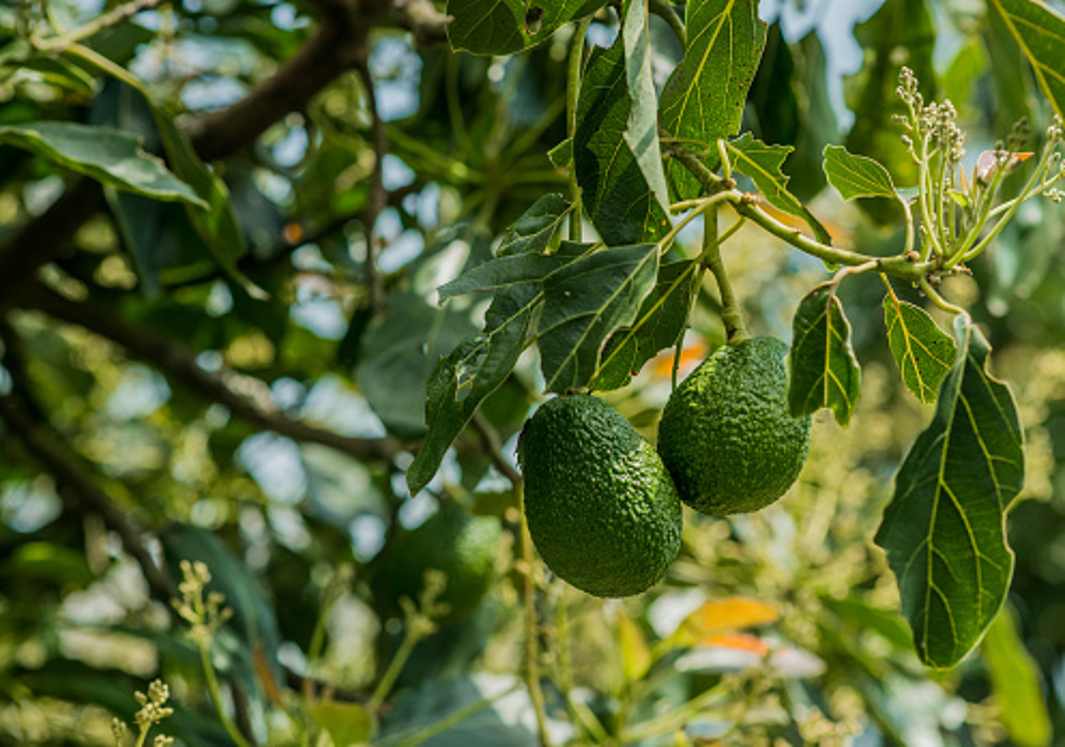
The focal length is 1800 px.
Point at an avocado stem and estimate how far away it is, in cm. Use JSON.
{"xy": [722, 280], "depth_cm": 81.8}
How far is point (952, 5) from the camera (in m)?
1.444
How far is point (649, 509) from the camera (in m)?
0.788
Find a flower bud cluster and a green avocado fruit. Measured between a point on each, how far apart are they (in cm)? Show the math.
Flower bud cluster: pixel (200, 604), depth ≈ 101.4 cm
Green avocado fruit: pixel (597, 499), depth ≈ 78.2 cm
Offset in the image plane ≈ 22.8 cm
Depth offset = 101.4 - 78.2 = 23.2 cm
Total distance = sqrt(offset in the image plane^2 + depth offset^2) = sqrt(22.8^2 + 23.2^2) = 32.5 cm
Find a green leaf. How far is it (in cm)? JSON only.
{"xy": [958, 507], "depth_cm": 78.1}
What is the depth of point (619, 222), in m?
0.801
